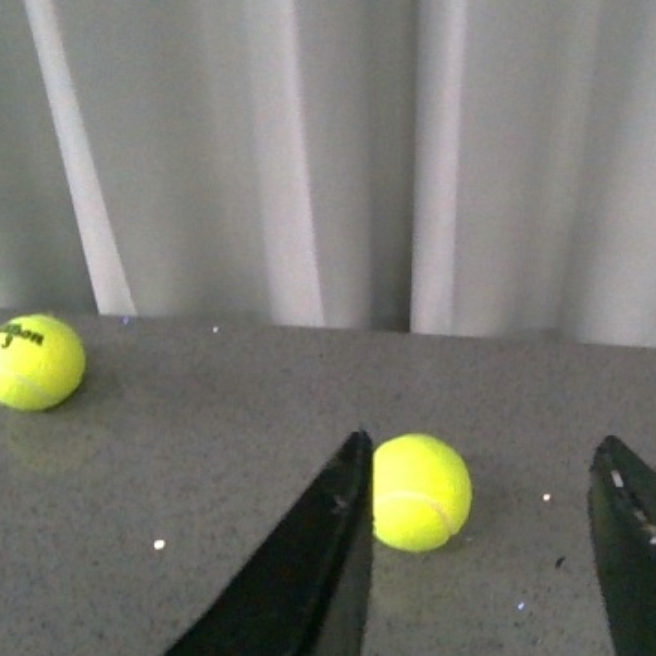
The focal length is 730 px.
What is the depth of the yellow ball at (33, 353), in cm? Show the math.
Real size ≈ 6.7 cm
Endpoints: (33, 315), (33, 408)
Apparent size = 408 - 315 = 93 px
Depth = focal length × real size / apparent size = 730 × 6.7 / 93 = 52.6 cm
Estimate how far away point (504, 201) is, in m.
0.573
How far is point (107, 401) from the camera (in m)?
0.556
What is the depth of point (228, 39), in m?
0.519
